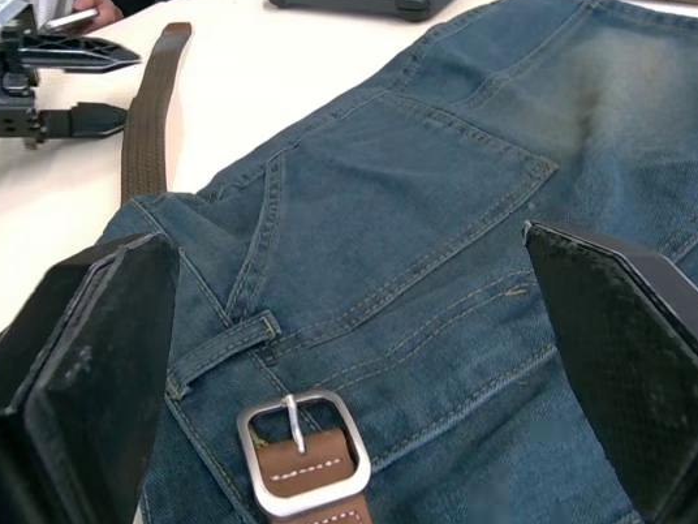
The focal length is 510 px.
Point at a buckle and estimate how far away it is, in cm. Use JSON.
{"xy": [276, 506], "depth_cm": 16.6}
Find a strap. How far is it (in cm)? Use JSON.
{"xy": [291, 473], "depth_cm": 17.6}
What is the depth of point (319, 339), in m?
0.236
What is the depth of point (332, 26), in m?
0.501
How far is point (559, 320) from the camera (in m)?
0.090
